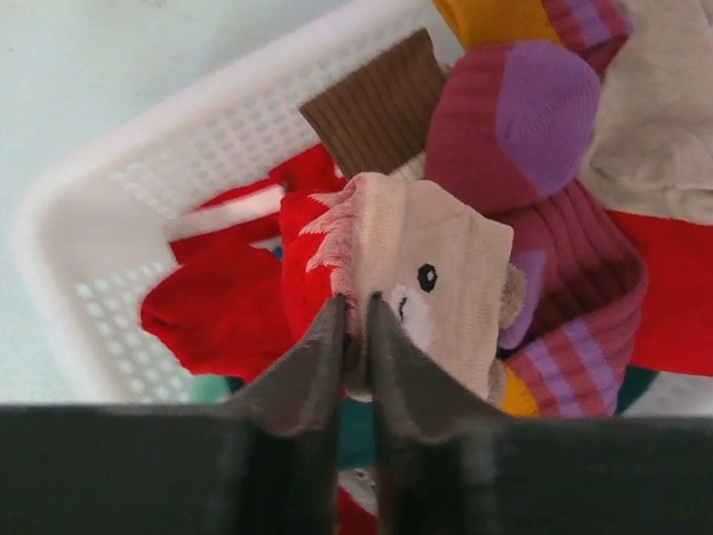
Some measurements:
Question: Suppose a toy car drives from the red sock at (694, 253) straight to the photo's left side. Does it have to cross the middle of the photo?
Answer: yes

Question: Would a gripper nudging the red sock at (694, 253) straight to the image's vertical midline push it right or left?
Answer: left

